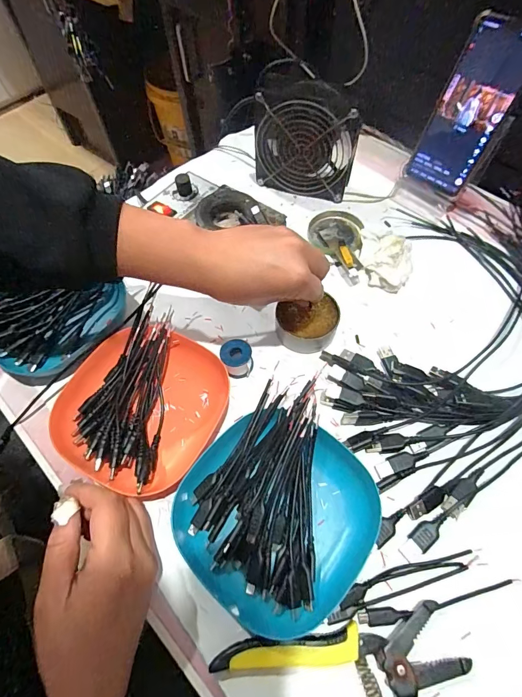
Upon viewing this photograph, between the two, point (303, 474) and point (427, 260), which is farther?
point (427, 260)

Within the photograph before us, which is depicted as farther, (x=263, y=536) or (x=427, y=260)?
(x=427, y=260)

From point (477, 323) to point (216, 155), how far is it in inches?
15.91

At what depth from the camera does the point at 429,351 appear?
14.76 inches

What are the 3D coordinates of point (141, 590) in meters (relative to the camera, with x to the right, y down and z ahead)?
(-0.076, 0.154, 0.238)

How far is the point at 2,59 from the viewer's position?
1.308 metres

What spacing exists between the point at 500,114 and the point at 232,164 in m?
0.321

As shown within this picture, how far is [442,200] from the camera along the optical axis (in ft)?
1.516

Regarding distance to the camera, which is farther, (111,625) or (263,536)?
(263,536)

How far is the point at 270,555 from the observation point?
0.284 meters

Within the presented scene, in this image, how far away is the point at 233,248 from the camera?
294 mm

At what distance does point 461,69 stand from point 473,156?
0.091 meters

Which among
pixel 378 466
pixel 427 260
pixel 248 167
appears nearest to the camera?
pixel 378 466

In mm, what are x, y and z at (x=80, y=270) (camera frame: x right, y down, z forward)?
(-156, -67, 323)

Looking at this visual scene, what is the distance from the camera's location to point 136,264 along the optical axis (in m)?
0.286

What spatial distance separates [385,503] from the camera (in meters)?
0.308

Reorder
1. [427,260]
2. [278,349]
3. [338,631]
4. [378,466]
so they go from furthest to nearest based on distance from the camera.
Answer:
[427,260]
[278,349]
[378,466]
[338,631]

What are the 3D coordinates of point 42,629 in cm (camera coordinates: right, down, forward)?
(-12.9, 16.6, 22.2)

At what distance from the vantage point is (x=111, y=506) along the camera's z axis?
0.823 feet

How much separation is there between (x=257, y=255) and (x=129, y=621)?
26.0cm

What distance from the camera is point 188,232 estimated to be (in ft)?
0.954

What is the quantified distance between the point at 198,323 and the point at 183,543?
21.0 cm

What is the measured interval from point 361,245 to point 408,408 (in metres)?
0.201
